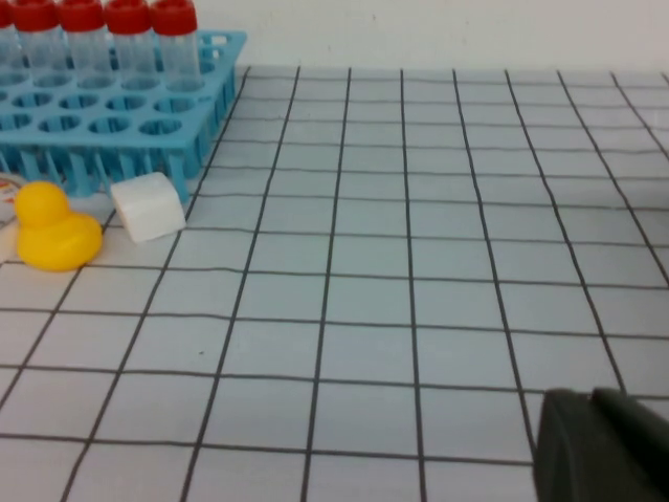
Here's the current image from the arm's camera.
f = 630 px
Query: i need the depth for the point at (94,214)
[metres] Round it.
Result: 0.35
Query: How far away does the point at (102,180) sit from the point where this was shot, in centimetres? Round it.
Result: 36
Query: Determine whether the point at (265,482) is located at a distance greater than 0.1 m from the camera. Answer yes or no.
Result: Yes
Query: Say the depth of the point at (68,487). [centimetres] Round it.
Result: 22
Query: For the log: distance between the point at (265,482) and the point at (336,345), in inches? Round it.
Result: 3
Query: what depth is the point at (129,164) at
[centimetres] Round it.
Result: 34
